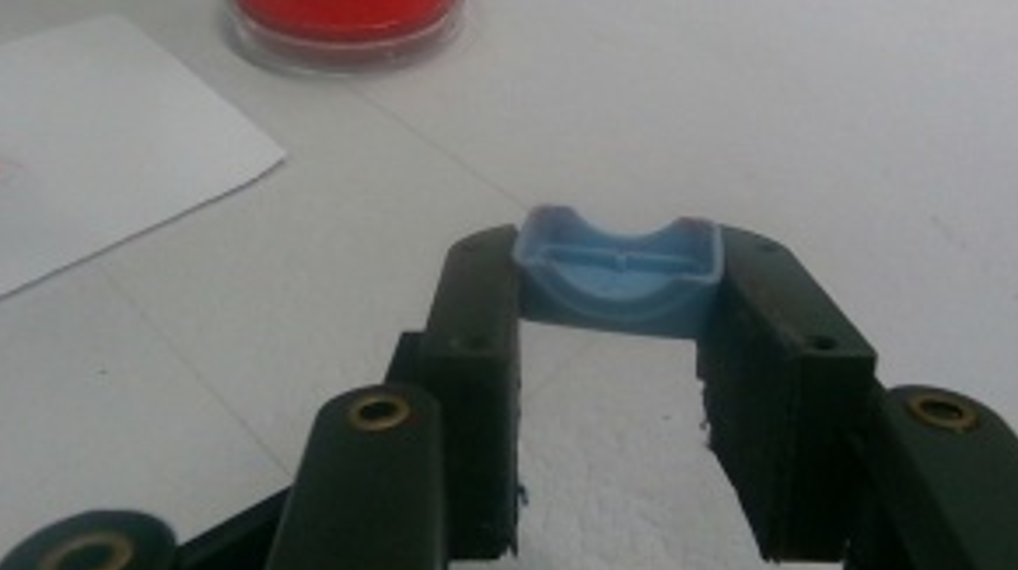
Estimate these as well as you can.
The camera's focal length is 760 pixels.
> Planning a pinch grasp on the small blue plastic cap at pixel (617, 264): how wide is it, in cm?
approximately 1 centimetre
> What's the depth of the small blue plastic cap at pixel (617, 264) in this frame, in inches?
approximately 3 inches
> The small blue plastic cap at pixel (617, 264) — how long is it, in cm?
approximately 2 centimetres
